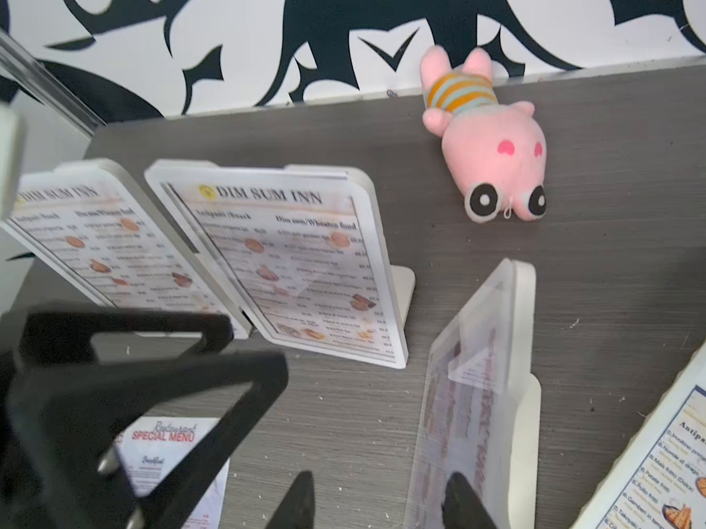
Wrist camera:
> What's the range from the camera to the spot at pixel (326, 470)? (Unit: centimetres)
34.2
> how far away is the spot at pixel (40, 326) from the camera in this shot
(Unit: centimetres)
16.4
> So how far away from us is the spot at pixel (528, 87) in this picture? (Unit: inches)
18.1
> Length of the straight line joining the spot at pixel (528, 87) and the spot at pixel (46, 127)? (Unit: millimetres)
793
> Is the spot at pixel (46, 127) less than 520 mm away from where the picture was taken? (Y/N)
N
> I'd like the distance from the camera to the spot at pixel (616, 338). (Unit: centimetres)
30.3
